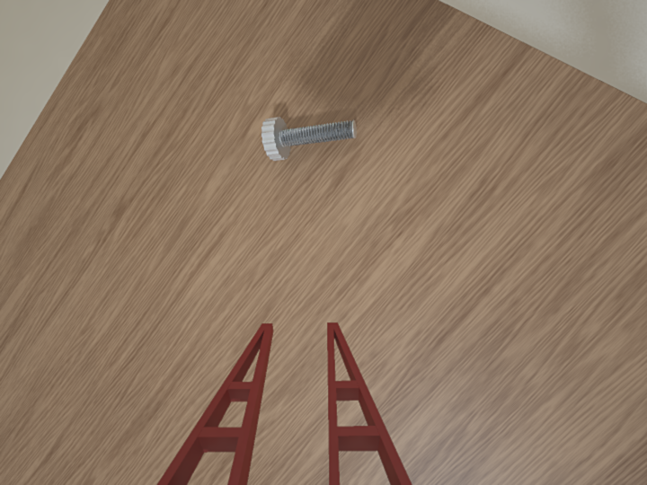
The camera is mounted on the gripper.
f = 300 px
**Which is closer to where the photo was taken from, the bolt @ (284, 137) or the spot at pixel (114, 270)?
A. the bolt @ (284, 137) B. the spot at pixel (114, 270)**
A. the bolt @ (284, 137)

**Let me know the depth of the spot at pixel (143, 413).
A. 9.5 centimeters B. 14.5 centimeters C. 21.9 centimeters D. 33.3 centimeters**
D. 33.3 centimeters

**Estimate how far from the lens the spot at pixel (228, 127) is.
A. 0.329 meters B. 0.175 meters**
A. 0.329 meters

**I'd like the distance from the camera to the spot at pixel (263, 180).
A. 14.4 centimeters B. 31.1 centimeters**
B. 31.1 centimeters

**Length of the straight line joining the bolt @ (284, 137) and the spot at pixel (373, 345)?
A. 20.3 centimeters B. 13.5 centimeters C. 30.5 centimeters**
A. 20.3 centimeters

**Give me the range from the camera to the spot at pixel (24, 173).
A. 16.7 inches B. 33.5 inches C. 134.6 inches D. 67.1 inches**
A. 16.7 inches

